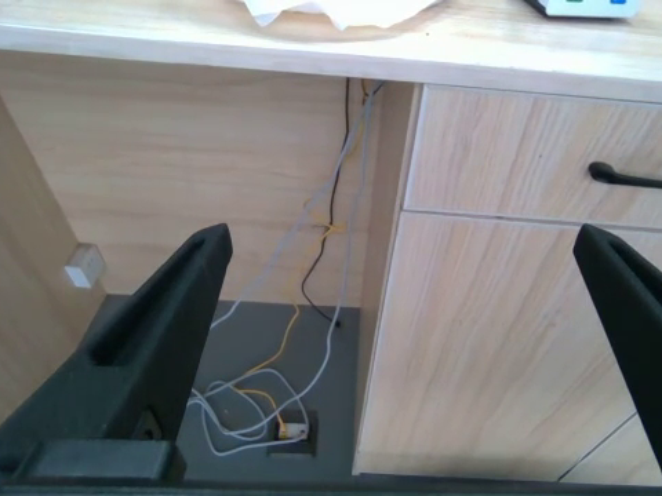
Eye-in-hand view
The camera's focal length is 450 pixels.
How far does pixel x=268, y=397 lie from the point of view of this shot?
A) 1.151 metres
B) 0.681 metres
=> A
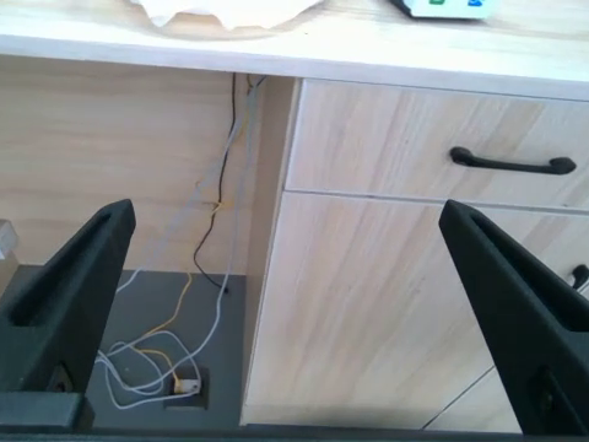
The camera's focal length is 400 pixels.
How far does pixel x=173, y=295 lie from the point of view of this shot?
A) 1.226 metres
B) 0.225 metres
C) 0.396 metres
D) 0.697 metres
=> A
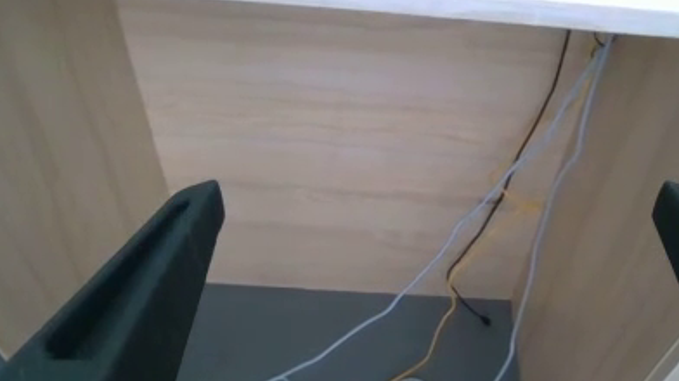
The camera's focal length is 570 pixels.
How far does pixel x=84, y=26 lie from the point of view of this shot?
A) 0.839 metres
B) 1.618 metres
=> A
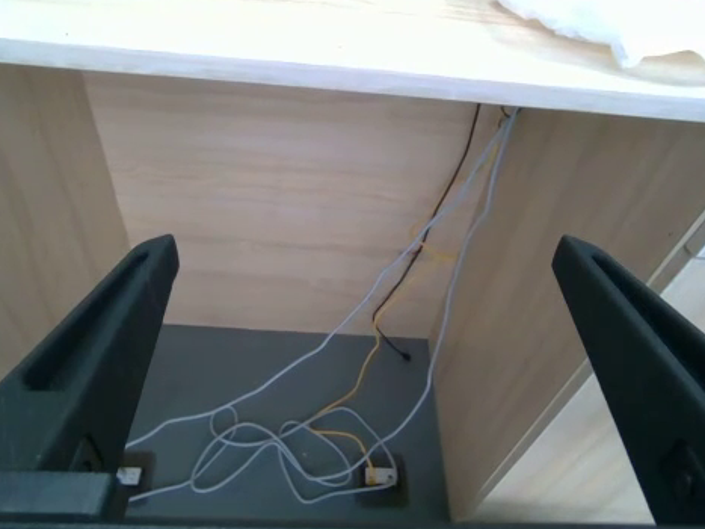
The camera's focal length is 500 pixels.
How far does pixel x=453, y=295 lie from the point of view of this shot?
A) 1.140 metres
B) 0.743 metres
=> A
